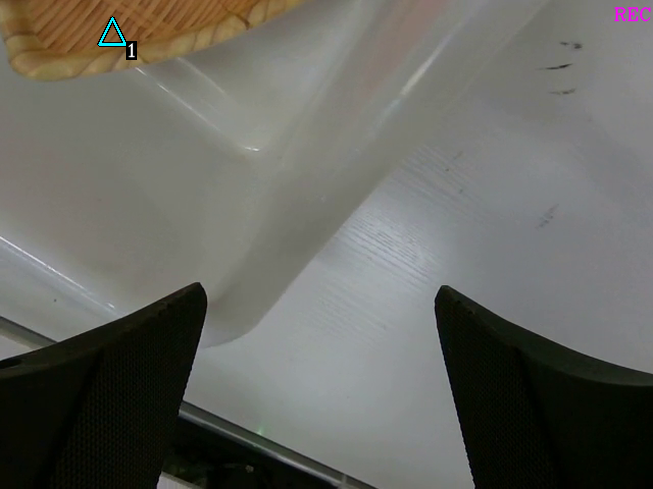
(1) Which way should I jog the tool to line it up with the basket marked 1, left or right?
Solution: Left.
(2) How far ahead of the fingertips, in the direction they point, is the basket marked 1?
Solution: 9.8 centimetres.
